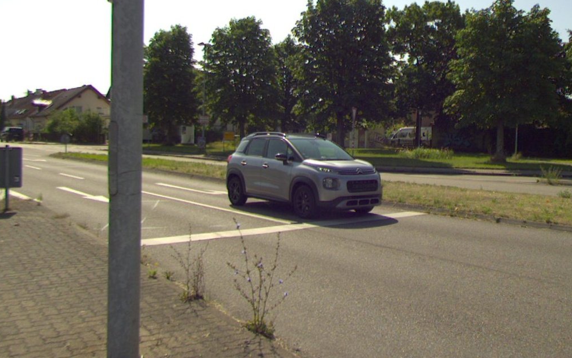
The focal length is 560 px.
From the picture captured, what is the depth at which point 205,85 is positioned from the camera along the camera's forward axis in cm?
4573

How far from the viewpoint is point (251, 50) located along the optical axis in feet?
145

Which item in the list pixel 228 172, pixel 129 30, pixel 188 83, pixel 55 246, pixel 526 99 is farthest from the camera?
pixel 188 83

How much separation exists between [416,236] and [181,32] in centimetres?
4885

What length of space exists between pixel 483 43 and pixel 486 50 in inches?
44.1

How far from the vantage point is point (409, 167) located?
29.2m

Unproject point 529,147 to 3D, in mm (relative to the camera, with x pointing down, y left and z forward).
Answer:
(-2973, -23933, 53560)

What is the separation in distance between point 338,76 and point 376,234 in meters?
30.8

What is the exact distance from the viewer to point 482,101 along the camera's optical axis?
33101 millimetres

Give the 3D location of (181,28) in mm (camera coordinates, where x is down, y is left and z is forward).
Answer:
(-13805, 9872, 53987)

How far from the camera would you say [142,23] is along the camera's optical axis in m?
3.53

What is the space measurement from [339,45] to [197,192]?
2400cm

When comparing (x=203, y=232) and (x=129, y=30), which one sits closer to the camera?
(x=129, y=30)

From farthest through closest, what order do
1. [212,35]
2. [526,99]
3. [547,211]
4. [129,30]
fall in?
1. [212,35]
2. [526,99]
3. [547,211]
4. [129,30]

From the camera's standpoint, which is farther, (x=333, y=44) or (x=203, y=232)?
(x=333, y=44)

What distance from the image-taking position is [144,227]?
9.77 m

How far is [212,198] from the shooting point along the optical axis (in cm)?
1418

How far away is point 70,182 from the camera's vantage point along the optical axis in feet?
61.5

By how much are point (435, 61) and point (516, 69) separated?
90.3 ft

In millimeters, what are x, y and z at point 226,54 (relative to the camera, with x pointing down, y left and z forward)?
(-9733, 4732, 45635)

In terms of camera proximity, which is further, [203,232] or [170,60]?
[170,60]

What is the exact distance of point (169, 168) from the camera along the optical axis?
2314 centimetres

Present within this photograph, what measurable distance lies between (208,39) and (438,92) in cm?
2188
